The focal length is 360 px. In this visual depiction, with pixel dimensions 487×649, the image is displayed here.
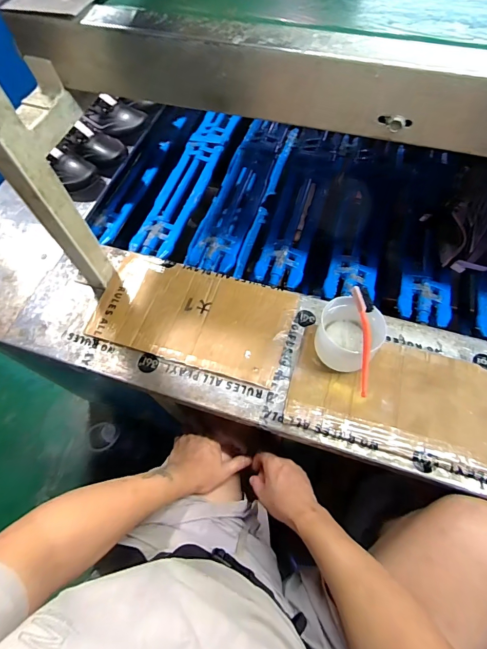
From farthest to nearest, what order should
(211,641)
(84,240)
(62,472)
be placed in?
(62,472) > (84,240) > (211,641)

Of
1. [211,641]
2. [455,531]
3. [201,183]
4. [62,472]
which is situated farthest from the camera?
[62,472]

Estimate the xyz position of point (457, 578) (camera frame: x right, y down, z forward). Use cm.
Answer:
(25.4, 29.9, 44.2)

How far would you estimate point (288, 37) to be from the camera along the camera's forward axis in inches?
12.86

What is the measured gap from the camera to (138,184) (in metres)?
0.85

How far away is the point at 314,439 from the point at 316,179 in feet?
1.88

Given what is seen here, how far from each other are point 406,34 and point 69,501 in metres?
0.60

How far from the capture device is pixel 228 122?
35.83 inches

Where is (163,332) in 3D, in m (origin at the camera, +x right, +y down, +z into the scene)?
(-0.133, 0.011, 0.610)

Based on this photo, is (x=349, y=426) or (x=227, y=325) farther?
(x=227, y=325)

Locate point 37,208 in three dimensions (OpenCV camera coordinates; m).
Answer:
(-0.276, -0.158, 0.480)

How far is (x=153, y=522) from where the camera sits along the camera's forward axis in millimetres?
559

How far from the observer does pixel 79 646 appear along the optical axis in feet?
0.84

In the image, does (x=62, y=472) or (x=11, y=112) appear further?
(x=62, y=472)

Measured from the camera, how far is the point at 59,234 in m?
0.52

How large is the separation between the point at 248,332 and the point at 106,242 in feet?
1.29

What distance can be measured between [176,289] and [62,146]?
41.5cm

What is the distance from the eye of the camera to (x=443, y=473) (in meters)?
0.50

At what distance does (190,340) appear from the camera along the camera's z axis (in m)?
0.60

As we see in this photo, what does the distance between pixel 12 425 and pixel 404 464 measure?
128.7 cm

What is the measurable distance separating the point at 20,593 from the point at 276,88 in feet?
1.69

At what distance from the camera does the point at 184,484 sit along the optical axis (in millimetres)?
571

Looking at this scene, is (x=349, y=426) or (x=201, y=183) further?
(x=201, y=183)
